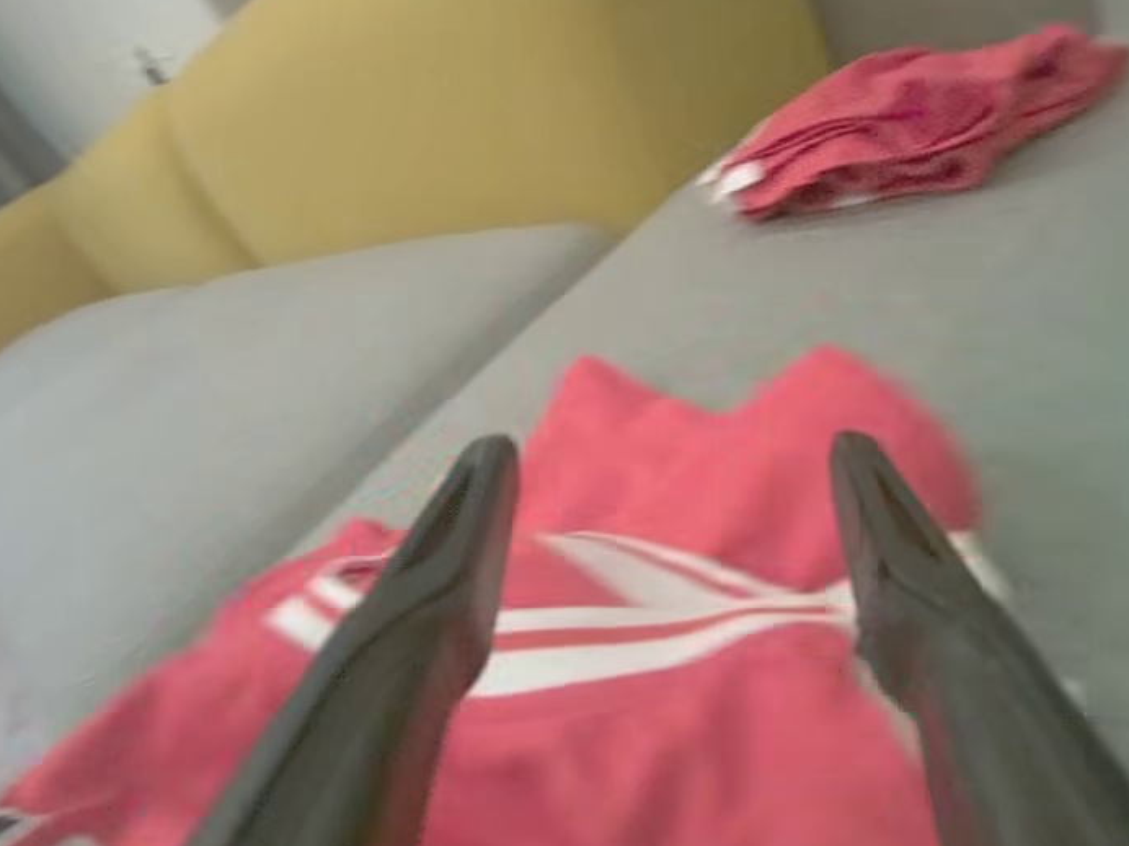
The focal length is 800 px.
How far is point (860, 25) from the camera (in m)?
0.838
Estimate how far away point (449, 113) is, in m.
0.826
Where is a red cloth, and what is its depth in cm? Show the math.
Location: (904, 126)
Edges: (735, 149), (1108, 92)
Apparent span = sqrt((1108 - 735)^2 + (149 - 92)^2) = 377 px
Actual span: about 17.6 cm
Depth = focal length * actual span / apparent span = 800 * 17.6 / 377 = 37.3 cm
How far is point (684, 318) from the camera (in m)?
0.363
